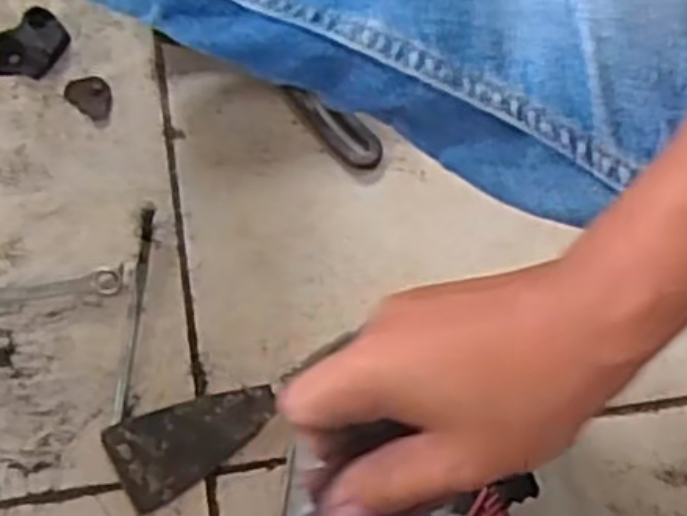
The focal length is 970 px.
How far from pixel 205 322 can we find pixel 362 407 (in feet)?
1.030

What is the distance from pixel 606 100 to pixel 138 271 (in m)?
0.355

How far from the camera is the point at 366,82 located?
0.405 m

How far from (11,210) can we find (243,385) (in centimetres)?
19.7

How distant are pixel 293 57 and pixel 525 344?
0.569 feet

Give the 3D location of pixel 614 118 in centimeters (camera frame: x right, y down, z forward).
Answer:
(10.0, -5.1, 36.1)

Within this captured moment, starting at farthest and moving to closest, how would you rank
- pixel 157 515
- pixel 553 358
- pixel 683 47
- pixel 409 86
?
pixel 157 515, pixel 409 86, pixel 683 47, pixel 553 358

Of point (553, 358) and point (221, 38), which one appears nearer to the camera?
point (553, 358)

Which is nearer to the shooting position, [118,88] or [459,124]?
[459,124]

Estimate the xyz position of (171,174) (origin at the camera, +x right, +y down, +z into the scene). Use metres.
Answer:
(-0.116, -0.056, 0.657)

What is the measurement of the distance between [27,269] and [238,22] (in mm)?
286

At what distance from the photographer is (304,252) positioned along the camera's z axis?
0.639 meters

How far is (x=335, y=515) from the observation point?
1.118 feet

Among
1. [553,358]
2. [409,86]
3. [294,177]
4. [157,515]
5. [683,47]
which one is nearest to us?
[553,358]

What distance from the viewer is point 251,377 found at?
609 mm

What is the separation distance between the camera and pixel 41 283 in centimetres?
62.6

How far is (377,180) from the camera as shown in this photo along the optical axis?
656mm

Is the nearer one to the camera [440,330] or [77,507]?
[440,330]

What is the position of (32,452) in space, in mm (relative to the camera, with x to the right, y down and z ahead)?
(-195, 122, 598)

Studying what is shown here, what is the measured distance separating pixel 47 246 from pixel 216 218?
0.112 meters

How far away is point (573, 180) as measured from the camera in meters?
0.382

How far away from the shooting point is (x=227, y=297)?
2.064 ft

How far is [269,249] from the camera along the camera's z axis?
0.642 metres
